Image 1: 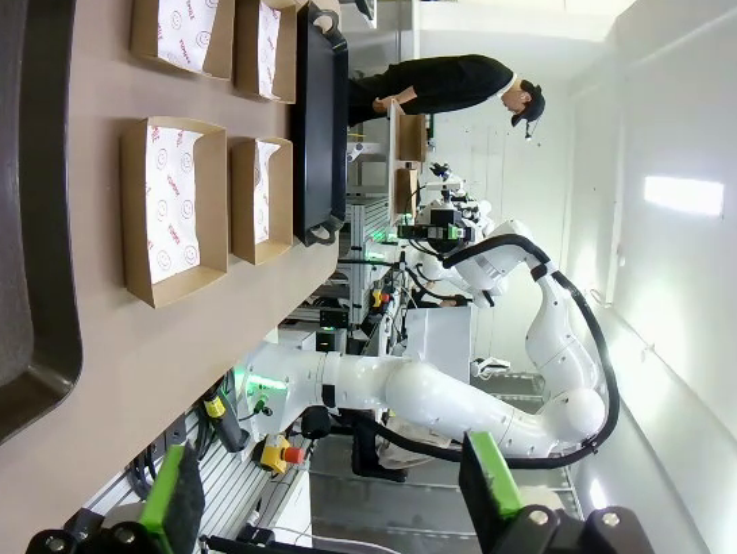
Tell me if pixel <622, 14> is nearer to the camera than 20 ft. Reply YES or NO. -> YES.
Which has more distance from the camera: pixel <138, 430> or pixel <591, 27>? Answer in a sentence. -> Seen from the camera, of pixel <591, 27> and pixel <138, 430> the further one is pixel <591, 27>.
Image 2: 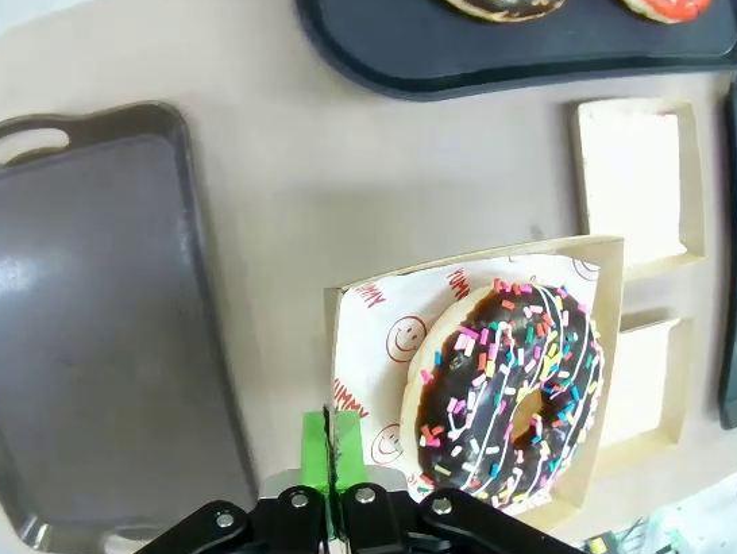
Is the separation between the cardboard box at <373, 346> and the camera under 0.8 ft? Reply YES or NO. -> YES.
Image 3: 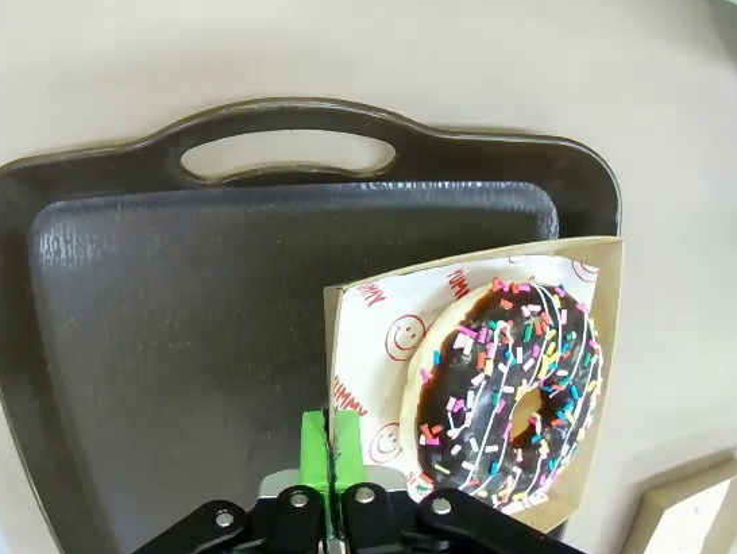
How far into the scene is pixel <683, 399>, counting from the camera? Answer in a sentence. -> The estimated depth of pixel <683, 399> from the camera is 1 ft.
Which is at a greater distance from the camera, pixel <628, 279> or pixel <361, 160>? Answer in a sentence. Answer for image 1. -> Comparing pixel <628, 279> with pixel <361, 160>, the object at greater depth is pixel <628, 279>.
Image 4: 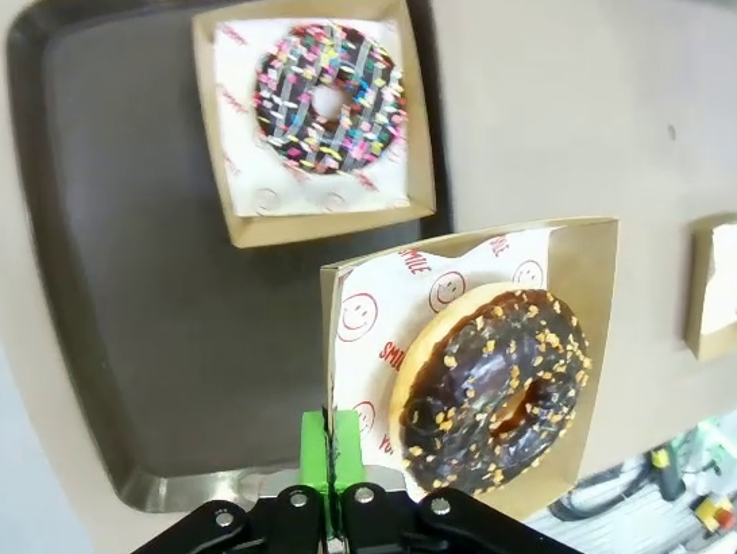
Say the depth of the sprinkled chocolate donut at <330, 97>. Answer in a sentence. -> The sprinkled chocolate donut at <330, 97> lies at roughly 1 ft from the camera.
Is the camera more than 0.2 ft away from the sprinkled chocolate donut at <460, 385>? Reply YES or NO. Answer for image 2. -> YES.
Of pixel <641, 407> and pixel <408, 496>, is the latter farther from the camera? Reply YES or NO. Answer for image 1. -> YES.
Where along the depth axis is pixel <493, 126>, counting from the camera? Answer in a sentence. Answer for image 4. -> The camera sees pixel <493, 126> at a depth of 1 ft.
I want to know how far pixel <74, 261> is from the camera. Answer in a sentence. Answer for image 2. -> The distance between the lens and pixel <74, 261> is 1 ft.
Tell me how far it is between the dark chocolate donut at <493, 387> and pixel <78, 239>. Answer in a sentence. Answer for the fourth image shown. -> Between the dark chocolate donut at <493, 387> and pixel <78, 239>, the distance is 1 ft.
